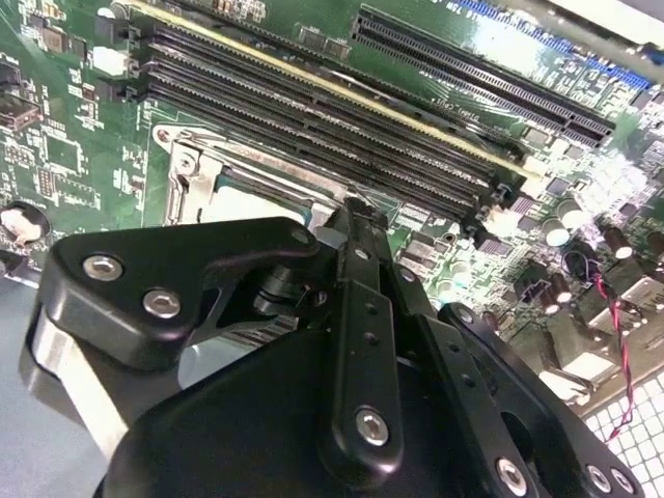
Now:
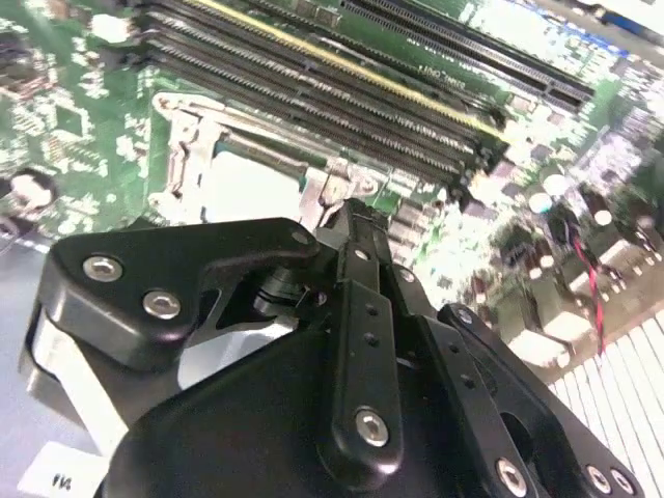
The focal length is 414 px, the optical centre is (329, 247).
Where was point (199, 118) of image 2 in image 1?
[200, 151]
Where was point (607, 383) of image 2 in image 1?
[634, 427]
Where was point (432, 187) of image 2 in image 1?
[443, 221]
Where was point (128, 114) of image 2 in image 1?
[125, 147]
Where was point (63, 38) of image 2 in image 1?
[59, 70]
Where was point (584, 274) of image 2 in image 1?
[605, 309]
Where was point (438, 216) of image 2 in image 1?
[449, 250]
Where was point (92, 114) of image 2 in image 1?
[87, 147]
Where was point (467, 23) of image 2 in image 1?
[482, 56]
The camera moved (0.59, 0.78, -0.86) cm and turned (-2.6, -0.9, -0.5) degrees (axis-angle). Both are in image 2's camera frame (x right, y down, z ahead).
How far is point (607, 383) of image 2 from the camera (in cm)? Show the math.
Same point in image 1: (634, 427)
Lens distortion: small
Without the rotation = (634, 427) rotated by (2.6, 0.9, 0.5) degrees = (637, 410)
Disparity in x = 637 - 607 = 30 px
Pixels from centre = 637 - 329 = 308 px
Depth = (focal length * move right - pixels from centre * move ahead) / disparity = (414 * 0.59 - 308 * (-0.86)) / 30 = (244.26 - (-264.88)) / 30 = 509.14 / 30 = 17.0 cm
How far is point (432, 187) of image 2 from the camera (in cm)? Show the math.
Same point in image 1: (443, 221)
Lens distortion: small
Without the rotation = (443, 221) rotated by (2.6, 0.9, 0.5) degrees = (451, 203)
Disparity in x = 451 - 432 = 19 px
Pixels from centre = 451 - 329 = 122 px
Depth = (focal length * move right - pixels from centre * move ahead) / disparity = (414 * 0.59 - 122 * (-0.86)) / 19 = (244.26 - (-104.92)) / 19 = 349.18 / 19 = 18.4 cm
